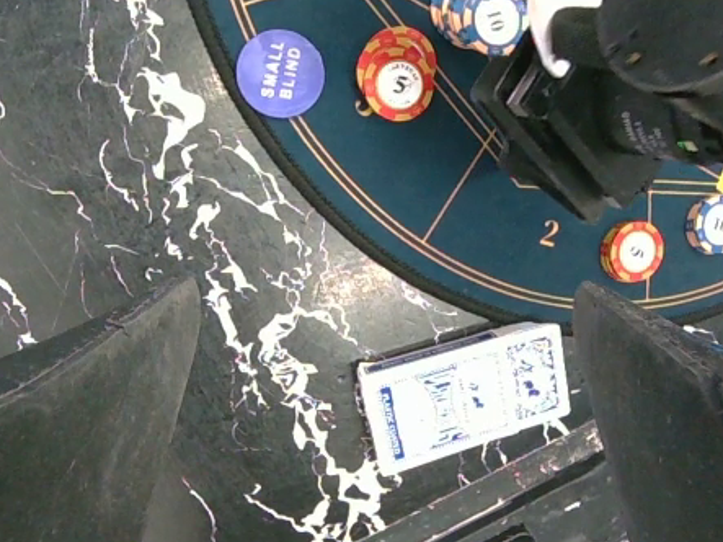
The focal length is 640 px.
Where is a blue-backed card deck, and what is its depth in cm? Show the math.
Location: (449, 397)
Opposite edges: (368, 421), (564, 369)
Span in pixels = √((564 − 368)² + (421 − 369)²) = 203 px
Actual span ≈ 12.8 cm
Distance from the camera = focal length × actual span / span in pixels = 640 × 12.8 / 203 = 40.4 cm
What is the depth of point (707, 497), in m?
0.087
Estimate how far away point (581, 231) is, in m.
0.416
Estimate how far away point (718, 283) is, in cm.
45.1
